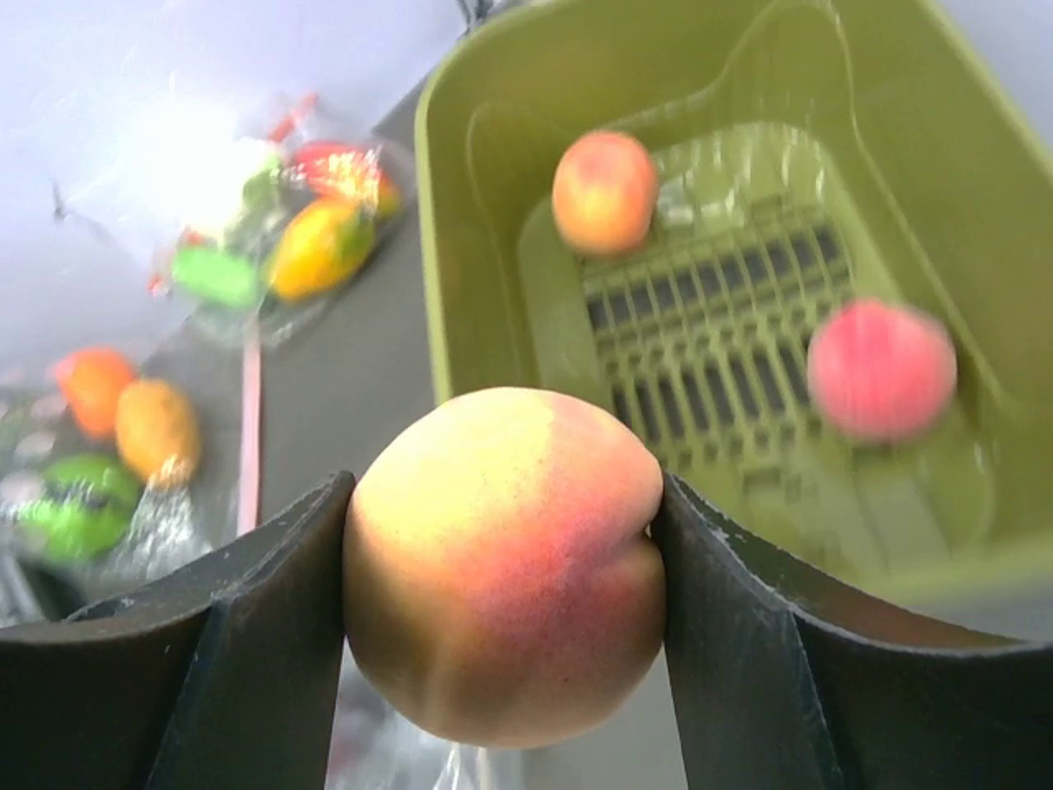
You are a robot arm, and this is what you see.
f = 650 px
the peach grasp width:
59 millimeters
